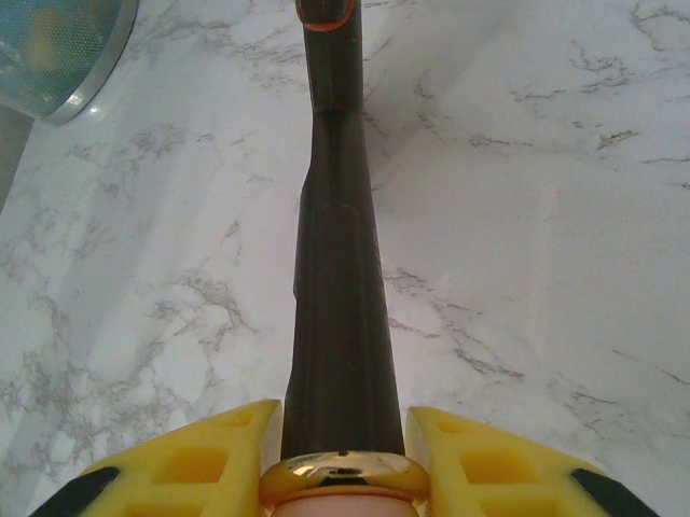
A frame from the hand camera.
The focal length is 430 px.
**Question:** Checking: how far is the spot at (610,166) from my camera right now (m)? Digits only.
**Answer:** 0.173

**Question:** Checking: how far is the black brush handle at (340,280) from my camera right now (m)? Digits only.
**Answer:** 0.094

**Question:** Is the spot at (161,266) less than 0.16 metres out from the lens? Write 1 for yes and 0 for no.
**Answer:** 0

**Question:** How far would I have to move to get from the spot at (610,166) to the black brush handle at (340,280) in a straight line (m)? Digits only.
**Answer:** 0.143

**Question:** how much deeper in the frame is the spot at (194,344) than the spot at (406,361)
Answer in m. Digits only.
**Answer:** 0.084

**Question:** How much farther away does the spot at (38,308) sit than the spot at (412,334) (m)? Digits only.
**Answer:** 0.222

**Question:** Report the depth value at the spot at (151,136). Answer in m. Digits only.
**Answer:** 0.391

